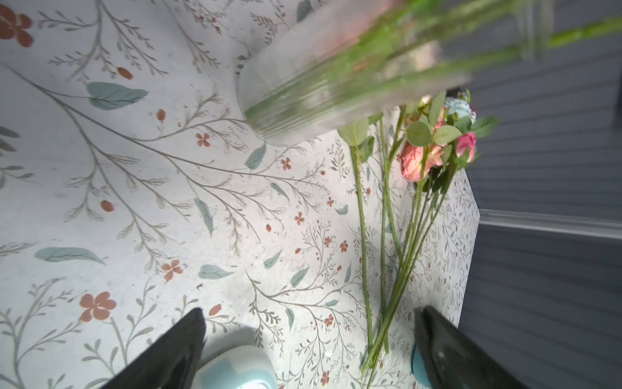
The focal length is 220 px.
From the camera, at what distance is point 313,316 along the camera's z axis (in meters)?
0.281

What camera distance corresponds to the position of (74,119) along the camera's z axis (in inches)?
5.45

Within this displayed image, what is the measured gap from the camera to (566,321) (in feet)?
1.978

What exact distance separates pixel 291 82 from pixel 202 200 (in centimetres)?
11.8

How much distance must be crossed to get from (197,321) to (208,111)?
0.161 meters

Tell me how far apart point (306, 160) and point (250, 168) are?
7.3 centimetres

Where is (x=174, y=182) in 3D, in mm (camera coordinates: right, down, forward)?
(-110, -9, 175)

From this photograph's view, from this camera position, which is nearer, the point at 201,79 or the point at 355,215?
the point at 201,79

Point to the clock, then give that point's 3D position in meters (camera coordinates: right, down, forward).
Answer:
(236, 367), at (-0.064, 0.137, 0.185)

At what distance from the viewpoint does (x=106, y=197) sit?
149 mm

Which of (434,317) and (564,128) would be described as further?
(564,128)

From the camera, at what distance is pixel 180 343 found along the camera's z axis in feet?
0.249

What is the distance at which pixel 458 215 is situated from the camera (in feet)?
2.143

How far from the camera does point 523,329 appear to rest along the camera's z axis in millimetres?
644

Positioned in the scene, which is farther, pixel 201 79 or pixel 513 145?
pixel 513 145

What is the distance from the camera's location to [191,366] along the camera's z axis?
83 mm

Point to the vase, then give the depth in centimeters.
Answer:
(336,67), 13.6 centimeters

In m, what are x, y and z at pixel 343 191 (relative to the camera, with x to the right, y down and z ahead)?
(0.047, -0.005, 0.310)

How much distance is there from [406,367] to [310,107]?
54.1 centimetres
